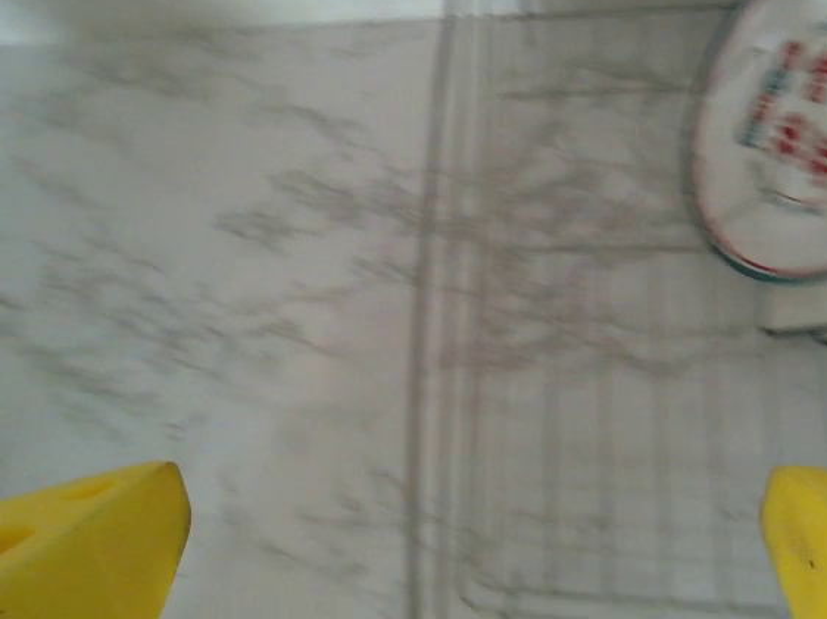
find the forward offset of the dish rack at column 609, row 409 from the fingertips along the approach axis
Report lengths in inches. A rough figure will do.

9 in along the approach axis.

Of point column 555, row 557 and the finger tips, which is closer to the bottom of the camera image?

Point column 555, row 557 is closer to the bottom edge than the finger tips.

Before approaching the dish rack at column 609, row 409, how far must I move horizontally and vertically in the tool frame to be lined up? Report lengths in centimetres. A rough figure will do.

You'd move 8 cm to the right and 15 cm down.

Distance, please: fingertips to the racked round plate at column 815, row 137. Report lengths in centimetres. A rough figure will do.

The racked round plate at column 815, row 137 is 28 cm away.

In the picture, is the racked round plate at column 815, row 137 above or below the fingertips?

The racked round plate at column 815, row 137 appears above the fingertips in the picture.

